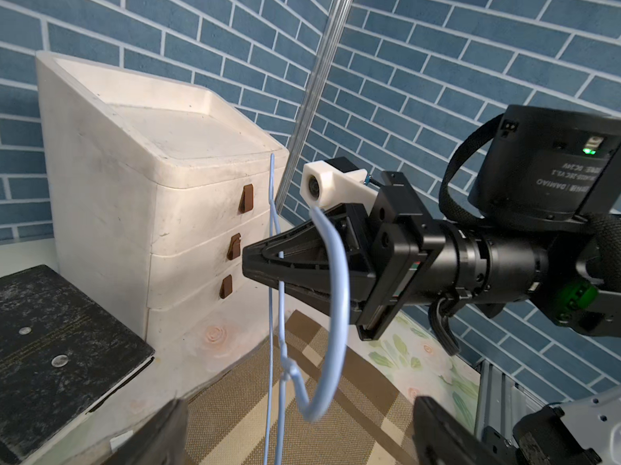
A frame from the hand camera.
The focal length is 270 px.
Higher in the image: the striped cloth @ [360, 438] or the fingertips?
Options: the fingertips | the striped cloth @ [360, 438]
the fingertips
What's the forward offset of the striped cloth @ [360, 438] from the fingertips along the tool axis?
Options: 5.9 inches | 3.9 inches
5.9 inches
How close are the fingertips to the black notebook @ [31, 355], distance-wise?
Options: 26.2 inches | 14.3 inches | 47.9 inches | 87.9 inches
14.3 inches
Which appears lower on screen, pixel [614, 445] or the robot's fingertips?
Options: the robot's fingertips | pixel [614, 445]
pixel [614, 445]
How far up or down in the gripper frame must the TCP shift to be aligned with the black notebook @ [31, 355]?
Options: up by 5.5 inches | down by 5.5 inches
down by 5.5 inches
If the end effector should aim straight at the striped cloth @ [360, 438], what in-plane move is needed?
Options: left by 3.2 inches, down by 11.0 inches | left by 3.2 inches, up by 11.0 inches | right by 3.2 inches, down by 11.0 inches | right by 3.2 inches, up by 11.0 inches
right by 3.2 inches, down by 11.0 inches
